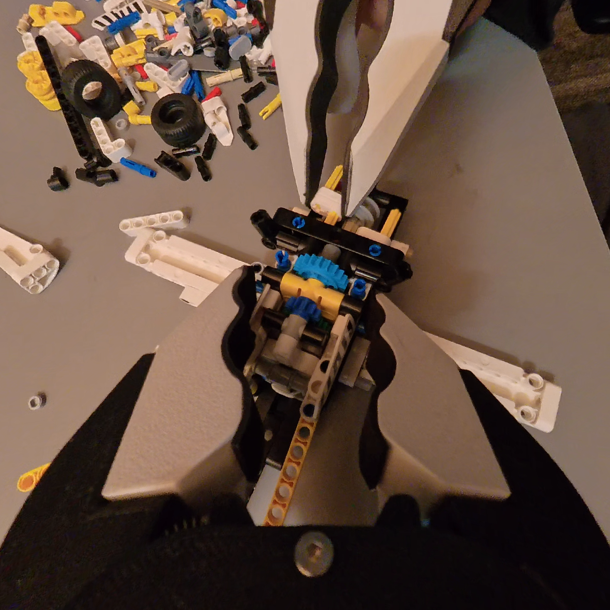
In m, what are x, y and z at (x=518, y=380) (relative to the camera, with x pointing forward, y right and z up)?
(0.152, 0.102, -0.037)

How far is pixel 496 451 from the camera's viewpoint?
0.066 m

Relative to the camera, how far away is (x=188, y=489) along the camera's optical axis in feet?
0.202

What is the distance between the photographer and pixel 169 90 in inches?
9.06

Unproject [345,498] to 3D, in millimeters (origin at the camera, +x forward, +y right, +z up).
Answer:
(156, 20, -94)

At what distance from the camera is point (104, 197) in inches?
8.82

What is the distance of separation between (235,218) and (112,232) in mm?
78

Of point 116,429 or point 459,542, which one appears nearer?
point 459,542

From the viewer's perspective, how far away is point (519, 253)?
0.574 ft

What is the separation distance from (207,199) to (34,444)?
0.169m

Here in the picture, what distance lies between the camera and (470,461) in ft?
0.210

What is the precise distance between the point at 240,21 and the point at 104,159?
0.127 meters

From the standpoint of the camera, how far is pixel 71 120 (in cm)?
23.1

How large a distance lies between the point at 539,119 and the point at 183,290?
0.744 ft

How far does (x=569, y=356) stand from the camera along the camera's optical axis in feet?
0.517

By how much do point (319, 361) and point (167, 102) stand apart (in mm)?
196

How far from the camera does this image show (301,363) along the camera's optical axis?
0.123 meters

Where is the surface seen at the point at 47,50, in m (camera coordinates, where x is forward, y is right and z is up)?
(0.236, -0.165, 0.162)

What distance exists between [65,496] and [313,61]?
0.150 meters
